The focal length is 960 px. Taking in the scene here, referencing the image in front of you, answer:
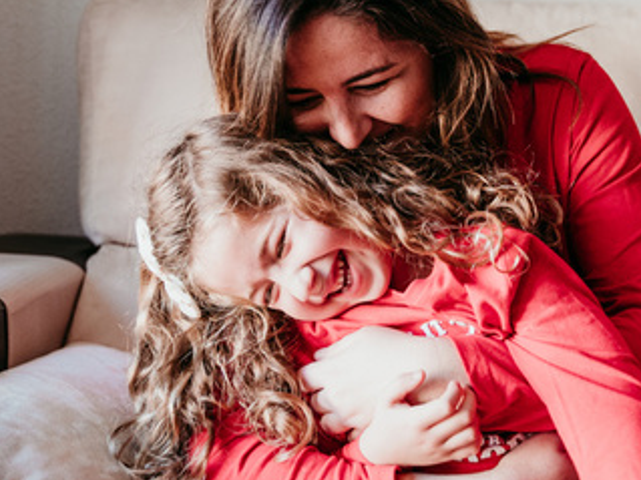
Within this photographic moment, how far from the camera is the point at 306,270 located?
102 centimetres

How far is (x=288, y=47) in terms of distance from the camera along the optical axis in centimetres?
97

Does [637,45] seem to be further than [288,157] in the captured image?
Yes

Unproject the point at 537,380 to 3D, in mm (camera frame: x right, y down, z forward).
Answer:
(209, 135, 923)

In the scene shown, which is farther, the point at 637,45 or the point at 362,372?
the point at 637,45

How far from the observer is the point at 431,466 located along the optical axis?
3.37 ft

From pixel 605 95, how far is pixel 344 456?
21.2 inches

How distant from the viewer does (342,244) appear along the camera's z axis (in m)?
1.03

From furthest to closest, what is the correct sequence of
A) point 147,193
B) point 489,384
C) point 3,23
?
point 3,23
point 147,193
point 489,384

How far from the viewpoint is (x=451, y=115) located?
1057mm

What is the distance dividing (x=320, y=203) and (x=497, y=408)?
277 millimetres

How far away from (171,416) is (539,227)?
465mm

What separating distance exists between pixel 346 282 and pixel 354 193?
10 cm

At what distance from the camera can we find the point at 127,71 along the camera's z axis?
1.71m

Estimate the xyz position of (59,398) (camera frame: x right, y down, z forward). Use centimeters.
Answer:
(-30, 18, 118)

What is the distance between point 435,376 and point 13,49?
4.43 feet

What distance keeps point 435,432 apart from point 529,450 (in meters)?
0.12

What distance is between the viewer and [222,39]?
1040 mm

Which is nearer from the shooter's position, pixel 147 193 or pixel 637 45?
pixel 147 193

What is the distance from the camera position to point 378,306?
1091 millimetres

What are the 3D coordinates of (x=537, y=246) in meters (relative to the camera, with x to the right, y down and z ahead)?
(0.22, 0.01, 0.97)

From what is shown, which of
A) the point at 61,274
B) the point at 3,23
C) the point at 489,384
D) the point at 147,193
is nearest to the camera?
the point at 489,384

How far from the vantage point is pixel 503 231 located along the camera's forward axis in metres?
0.96
